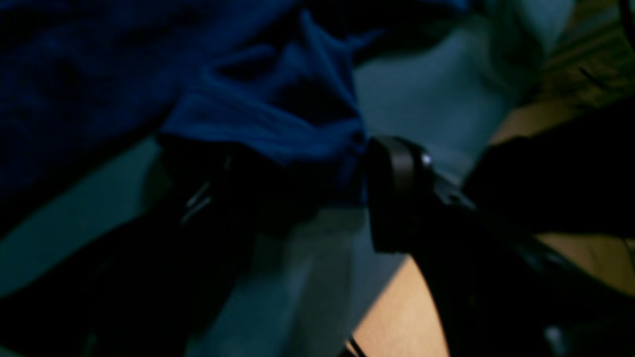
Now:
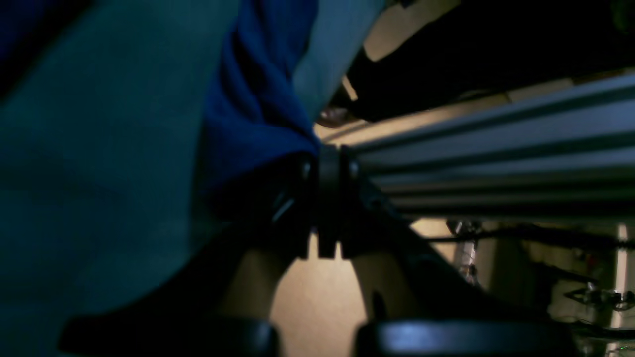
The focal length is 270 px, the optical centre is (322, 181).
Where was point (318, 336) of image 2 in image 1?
out of view
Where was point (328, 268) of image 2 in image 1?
out of view
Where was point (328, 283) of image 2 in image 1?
out of view
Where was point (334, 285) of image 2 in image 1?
out of view
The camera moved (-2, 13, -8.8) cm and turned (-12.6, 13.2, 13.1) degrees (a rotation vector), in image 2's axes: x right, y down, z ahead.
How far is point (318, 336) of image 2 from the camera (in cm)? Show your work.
Match in image 1: out of view, so can't triangulate
Depth: about 106.1 cm
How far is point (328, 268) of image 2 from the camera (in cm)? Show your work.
Match in image 1: out of view, so can't triangulate
Depth: about 112.3 cm
